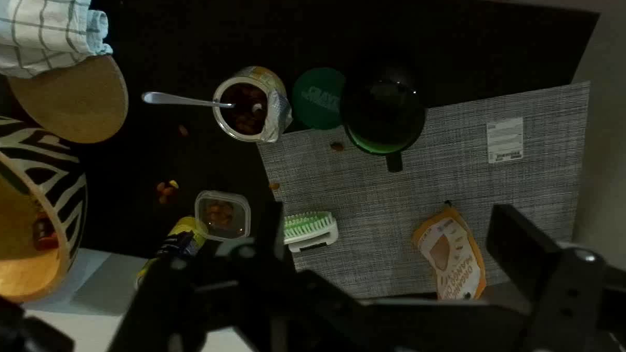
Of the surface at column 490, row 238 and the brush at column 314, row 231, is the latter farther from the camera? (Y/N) Y
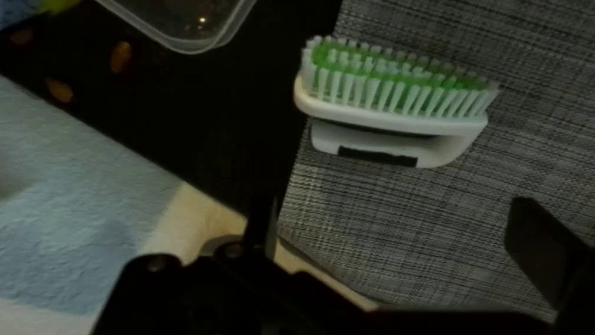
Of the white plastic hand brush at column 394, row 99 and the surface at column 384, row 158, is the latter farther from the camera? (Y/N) Y
